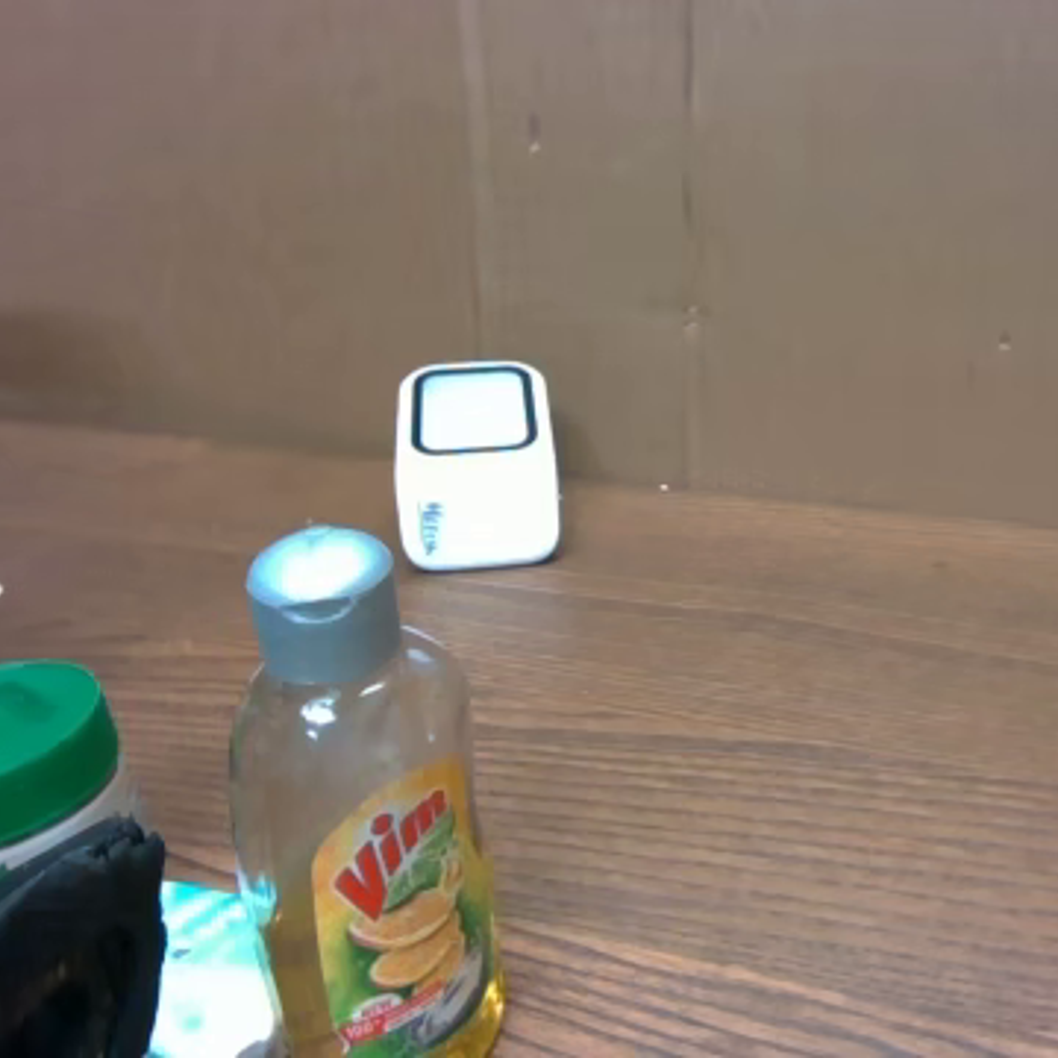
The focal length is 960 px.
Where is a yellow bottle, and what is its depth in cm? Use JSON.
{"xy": [365, 880], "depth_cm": 22.8}
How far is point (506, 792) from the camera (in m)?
0.38
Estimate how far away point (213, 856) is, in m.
0.35
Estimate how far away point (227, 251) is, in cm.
68.5
